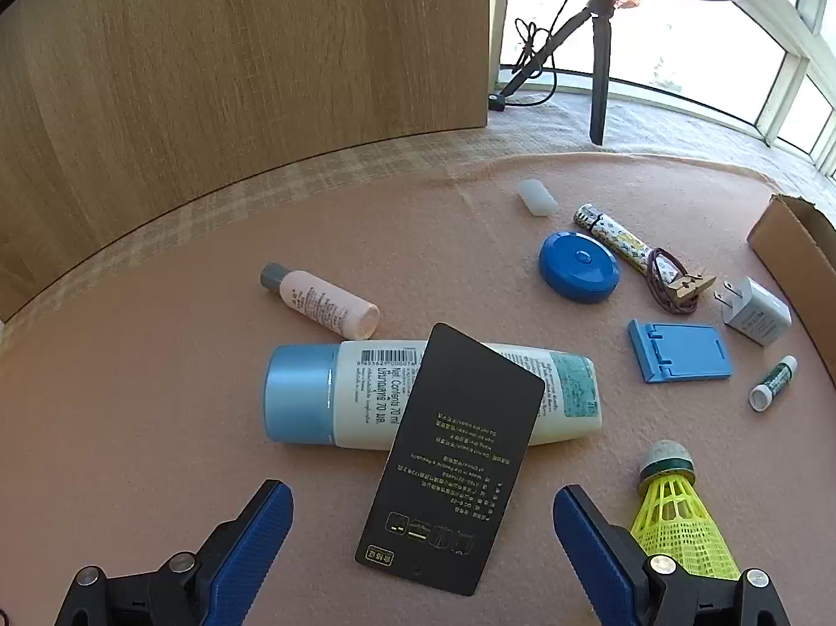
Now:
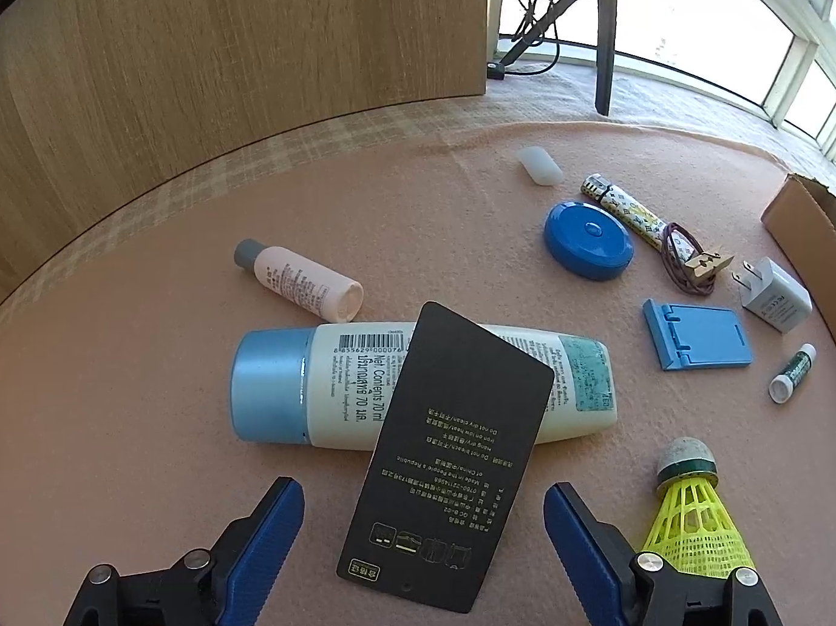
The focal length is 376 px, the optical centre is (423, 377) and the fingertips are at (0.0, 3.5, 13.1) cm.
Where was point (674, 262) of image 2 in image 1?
[658, 284]
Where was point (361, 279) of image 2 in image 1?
[377, 302]
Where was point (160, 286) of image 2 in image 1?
[187, 302]
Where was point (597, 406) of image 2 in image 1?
[583, 412]
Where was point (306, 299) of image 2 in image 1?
[329, 319]
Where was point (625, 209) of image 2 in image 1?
[613, 237]
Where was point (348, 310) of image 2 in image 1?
[365, 330]
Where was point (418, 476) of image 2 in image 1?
[429, 471]
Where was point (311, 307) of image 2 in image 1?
[333, 326]
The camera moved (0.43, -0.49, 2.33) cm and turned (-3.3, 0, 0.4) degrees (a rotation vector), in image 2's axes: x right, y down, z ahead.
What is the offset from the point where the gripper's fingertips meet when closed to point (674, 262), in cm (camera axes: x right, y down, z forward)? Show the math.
In image 1: (658, 284)
Lens distortion: too large to triangulate
Depth ≈ 18.7 cm
Right of the camera ≈ 15.6 cm
Down from the camera ≈ -7.2 cm
From the fingertips = (right, down, depth) - fingertips = (15.6, -7.2, 18.7) - (0.0, 3.5, 13.1) = (15.6, -10.7, 5.6) cm
Between the fingers? no
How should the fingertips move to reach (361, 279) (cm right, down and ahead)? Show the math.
In image 1: (377, 302)
Lens distortion: small
With the camera's turn undone = (377, 302) rotated by (3.3, 0, -0.4) degrees = (376, 280)
Parallax in x = 376 - 361 = 15 px
Pixels from centre = 376 - 423 = -47 px
Depth = (focal length * move right - pixels from centre * move ahead) / parallax = (376 * 0.43 - (-47) * 2.33) / 15 = (161.68 - (-109.51)) / 15 = 271.19 / 15 = 18.1 cm
Right of the camera ≈ -3.1 cm
Down from the camera ≈ -4.9 cm
From the fingertips = (right, down, depth) - fingertips = (-3.1, -4.9, 18.1) - (0.0, 3.5, 13.1) = (-3.1, -8.4, 5.0) cm
Between the fingers? no
